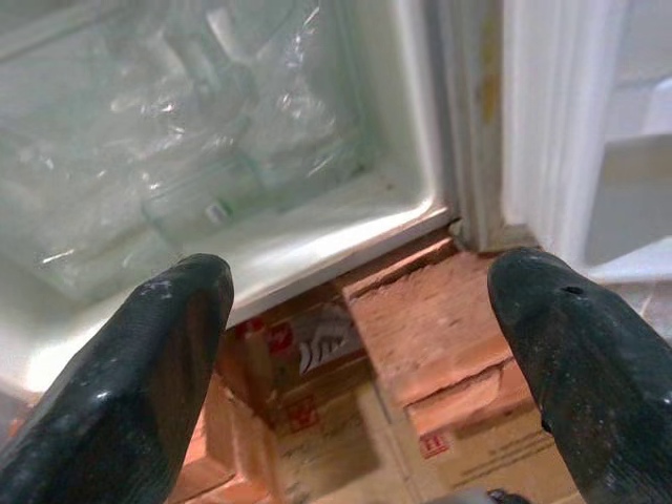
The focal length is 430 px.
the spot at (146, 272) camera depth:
421 mm
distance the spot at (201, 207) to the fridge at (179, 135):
74 mm
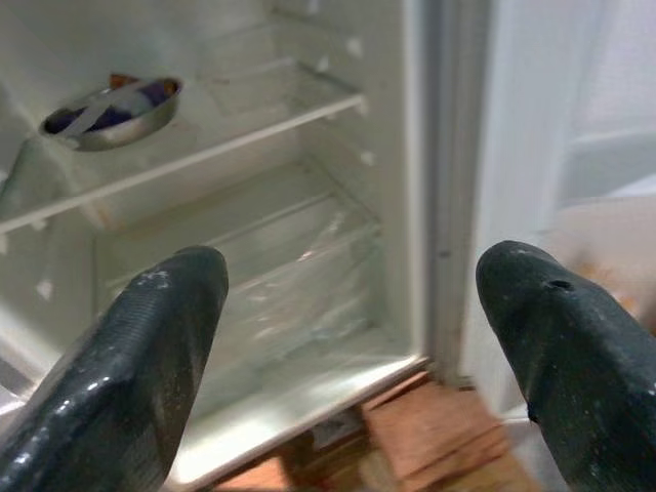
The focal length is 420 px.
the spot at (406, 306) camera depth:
604 mm
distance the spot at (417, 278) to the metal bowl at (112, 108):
412 mm
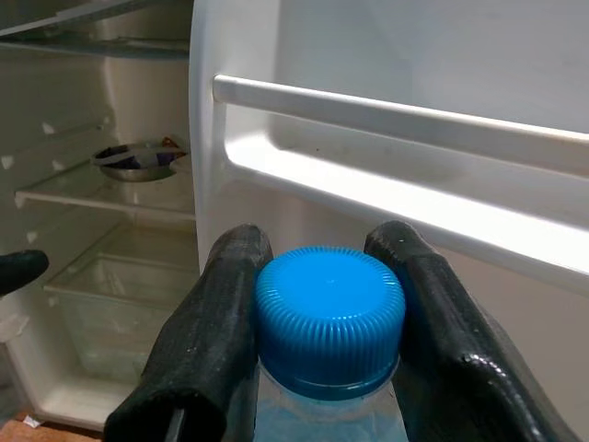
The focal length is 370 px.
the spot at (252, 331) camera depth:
63 mm
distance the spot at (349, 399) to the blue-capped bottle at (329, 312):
16 mm
